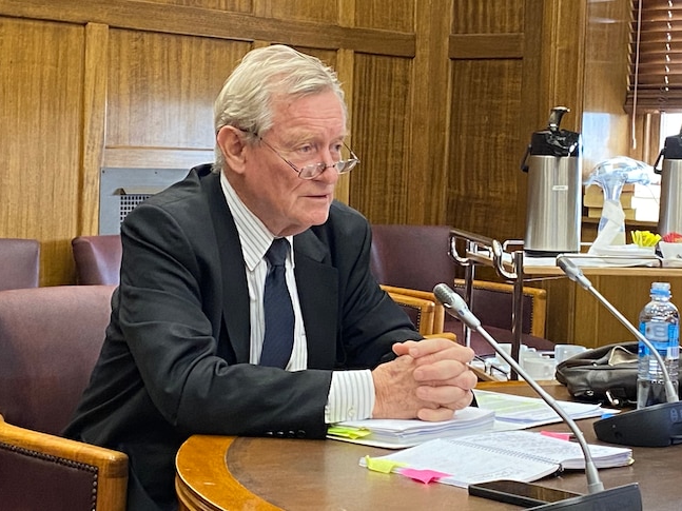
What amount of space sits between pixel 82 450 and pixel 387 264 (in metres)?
2.64

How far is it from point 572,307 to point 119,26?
1.99 metres

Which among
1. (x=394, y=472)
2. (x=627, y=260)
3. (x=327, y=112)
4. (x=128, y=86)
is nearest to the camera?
(x=394, y=472)

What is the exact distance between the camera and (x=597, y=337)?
4661mm

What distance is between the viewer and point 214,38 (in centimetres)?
454

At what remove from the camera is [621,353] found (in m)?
2.27

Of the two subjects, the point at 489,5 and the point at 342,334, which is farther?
the point at 489,5

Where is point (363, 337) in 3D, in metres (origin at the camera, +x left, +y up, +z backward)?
(-0.04, -0.16, -2.30)

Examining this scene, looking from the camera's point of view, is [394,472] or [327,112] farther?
[327,112]

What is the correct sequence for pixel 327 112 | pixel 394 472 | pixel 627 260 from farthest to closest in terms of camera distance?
1. pixel 627 260
2. pixel 327 112
3. pixel 394 472

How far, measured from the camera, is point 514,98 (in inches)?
194

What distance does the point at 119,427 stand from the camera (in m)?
1.98

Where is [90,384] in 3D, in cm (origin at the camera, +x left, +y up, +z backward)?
(43, -22, -209)

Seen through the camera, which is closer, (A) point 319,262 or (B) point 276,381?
(B) point 276,381

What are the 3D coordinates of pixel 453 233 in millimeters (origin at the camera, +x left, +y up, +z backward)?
(-374, 73, -3998)

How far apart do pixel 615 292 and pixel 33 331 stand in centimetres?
287

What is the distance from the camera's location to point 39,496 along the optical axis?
2.03 metres

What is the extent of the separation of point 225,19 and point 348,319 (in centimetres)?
249

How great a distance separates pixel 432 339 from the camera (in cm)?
193

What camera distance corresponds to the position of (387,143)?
510 cm

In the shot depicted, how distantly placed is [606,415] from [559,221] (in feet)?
5.06

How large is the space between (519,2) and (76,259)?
2.12m

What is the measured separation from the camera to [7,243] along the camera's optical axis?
378 centimetres
